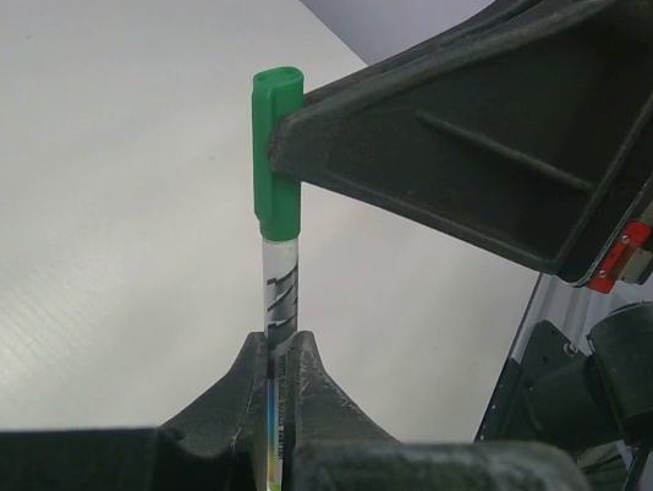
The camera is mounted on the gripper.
Please estimate how far the thin stick pen @ (x=280, y=285) lies from the surface at (x=598, y=407). (Unit: centimeters)
30.8
Depth of the thin stick pen @ (x=280, y=285) from the viewer? (Unit: centimeters)
12.9
How much distance separates the camera from the surface at (x=5, y=465)? (Unit: centimeters)
3.1
What's the z-distance of the surface at (x=120, y=381) from the camera? (Unit: centimeters)
25.6
Find which of the surface at (x=415, y=233) and the surface at (x=490, y=405) lies farther from the camera.
surface at (x=415, y=233)
how far is it the surface at (x=120, y=381) to the surface at (x=646, y=288)
(Unit: centimeters)
61.1
how much farther is the surface at (x=646, y=288) compared to the surface at (x=349, y=129)
(Unit: centimeters)
48.1
